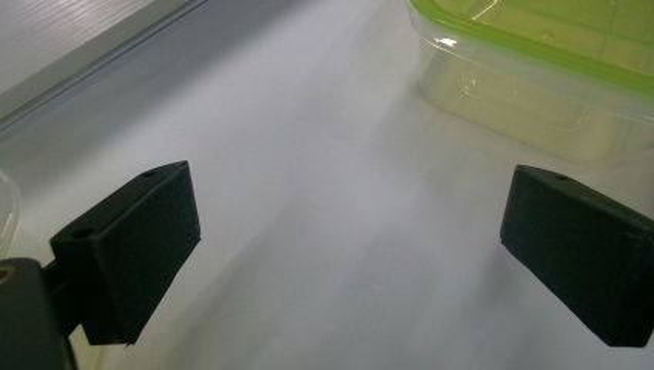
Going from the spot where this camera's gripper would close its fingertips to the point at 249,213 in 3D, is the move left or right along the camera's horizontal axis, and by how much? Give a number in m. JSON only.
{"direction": "left", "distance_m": 0.040}

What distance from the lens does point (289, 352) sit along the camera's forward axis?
0.108 metres

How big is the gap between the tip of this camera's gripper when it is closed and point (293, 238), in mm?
32

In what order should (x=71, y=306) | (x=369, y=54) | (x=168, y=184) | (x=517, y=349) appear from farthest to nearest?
(x=369, y=54) > (x=517, y=349) > (x=168, y=184) > (x=71, y=306)

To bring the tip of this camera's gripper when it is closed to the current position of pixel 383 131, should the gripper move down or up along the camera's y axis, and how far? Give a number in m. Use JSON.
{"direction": "up", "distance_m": 0.025}

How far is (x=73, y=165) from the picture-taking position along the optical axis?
14.2 cm

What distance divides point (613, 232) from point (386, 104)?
0.103 metres

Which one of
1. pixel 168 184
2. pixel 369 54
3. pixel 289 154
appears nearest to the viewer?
pixel 168 184

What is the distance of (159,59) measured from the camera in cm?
16.9

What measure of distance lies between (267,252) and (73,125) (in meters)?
0.111

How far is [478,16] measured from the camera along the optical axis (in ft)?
0.576

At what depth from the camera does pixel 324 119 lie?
0.150 meters

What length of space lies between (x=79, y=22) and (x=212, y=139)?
0.302ft

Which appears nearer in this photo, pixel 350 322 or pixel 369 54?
pixel 350 322

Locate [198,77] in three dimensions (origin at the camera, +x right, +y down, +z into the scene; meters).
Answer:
(-0.063, -0.052, 0.162)

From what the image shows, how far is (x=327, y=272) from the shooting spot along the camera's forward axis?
4.70 inches

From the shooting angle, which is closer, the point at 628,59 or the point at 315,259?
the point at 315,259

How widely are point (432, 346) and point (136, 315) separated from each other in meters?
0.087

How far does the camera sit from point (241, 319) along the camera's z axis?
0.370 feet

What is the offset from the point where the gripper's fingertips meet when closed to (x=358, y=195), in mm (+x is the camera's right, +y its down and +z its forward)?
(3, 2, 21)

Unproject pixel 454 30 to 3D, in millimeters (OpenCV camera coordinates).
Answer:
(38, -47, 101)

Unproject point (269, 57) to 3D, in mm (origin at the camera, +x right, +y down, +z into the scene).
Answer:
(-29, -64, 167)

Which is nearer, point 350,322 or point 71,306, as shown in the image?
point 71,306

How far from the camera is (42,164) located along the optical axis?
0.470 feet

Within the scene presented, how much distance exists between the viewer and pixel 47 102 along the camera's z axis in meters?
0.154

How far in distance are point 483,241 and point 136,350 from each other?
0.412 ft
